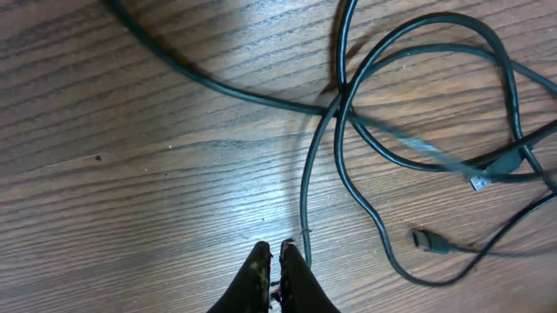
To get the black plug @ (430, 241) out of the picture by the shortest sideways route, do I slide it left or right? right
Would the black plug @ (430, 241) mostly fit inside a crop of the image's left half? no
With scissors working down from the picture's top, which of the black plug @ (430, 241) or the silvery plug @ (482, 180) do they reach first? the silvery plug
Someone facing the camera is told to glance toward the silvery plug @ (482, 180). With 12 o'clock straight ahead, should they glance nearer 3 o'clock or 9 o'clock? 9 o'clock
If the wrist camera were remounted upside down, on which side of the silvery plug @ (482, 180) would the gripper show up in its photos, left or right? right
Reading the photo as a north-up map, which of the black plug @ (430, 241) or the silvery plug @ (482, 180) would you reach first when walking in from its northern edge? the silvery plug
